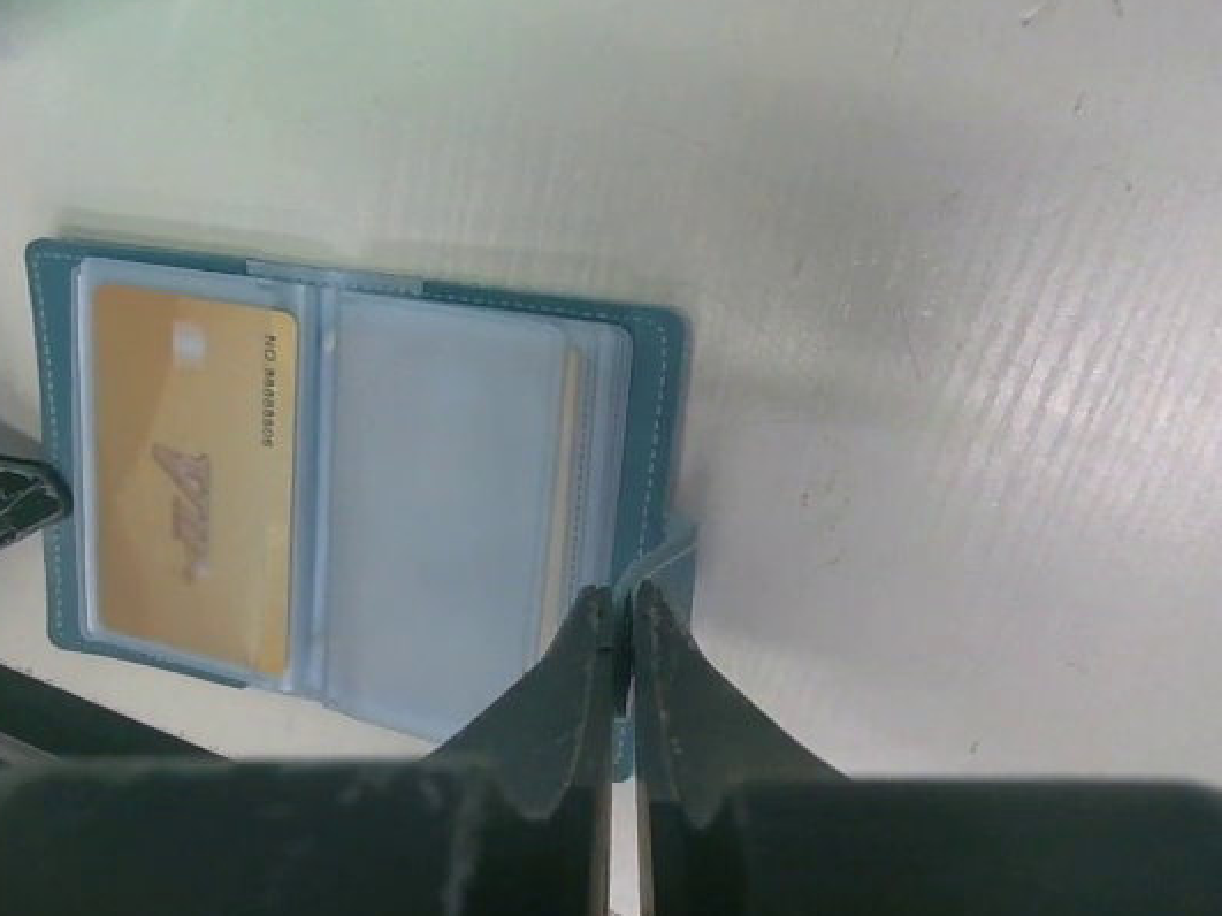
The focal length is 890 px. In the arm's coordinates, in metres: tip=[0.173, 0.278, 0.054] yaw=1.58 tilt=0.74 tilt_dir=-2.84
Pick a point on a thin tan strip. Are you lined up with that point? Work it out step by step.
Thin tan strip: pixel (567, 454)
Going straight down, the gripper lands at: (667, 539)
Gap right in the picture: about -0.023 m
Gap up in the picture: about 0.017 m
Picture right, in the arm's axes = (cos(yaw), sin(yaw)) = (cos(1.58), sin(1.58)) = (-0.009, 1.000)
Picture up, in the arm's axes = (-sin(yaw), cos(yaw)) = (-1.000, -0.009)
Move = gap right * picture right + gap up * picture up = -0.023 * (-0.009, 1.000) + 0.017 * (-1.000, -0.009) = (-0.017, -0.023) m
Target = tip + move = (0.173, 0.278) + (-0.017, -0.023) = (0.156, 0.255) m
Length of the move = sqrt((-0.017)^2 + (-0.023)^2) = 0.029 m
Lined up (within 0.02 m)? 0.029 >= 0.02, so no
